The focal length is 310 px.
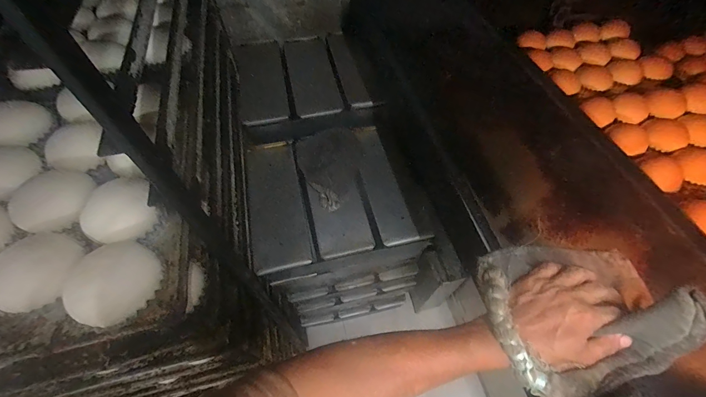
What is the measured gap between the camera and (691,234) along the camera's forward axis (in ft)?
1.459

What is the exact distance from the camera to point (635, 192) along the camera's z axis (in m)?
0.473

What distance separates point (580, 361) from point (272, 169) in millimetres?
735

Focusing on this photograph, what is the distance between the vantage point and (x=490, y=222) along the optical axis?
43.9 centimetres

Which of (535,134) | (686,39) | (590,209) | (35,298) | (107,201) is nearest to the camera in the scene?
(35,298)

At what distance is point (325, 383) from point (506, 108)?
54.2cm

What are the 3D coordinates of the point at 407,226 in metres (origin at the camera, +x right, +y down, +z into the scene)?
(0.126, 0.065, 0.731)

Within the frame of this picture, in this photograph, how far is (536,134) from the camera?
21.25 inches

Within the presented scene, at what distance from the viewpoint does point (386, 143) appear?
2.988 feet

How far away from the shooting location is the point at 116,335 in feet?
1.107

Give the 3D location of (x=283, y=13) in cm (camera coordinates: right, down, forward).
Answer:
(-20.8, -55.7, 94.3)

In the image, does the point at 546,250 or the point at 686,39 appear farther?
the point at 686,39

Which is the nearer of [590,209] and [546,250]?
[546,250]

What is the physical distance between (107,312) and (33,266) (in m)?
0.103

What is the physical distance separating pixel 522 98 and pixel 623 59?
0.560m

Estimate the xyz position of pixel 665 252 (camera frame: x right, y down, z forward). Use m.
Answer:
(0.423, 0.073, 0.426)

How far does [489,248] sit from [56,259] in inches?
19.87

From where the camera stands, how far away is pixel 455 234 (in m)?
1.003

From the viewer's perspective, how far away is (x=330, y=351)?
11.91 inches

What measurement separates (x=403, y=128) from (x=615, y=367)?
692 millimetres

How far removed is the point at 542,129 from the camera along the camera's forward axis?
54.8cm

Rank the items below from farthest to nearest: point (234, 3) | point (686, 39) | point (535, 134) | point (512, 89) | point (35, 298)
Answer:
point (686, 39) → point (234, 3) → point (512, 89) → point (535, 134) → point (35, 298)

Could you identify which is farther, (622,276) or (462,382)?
(462,382)
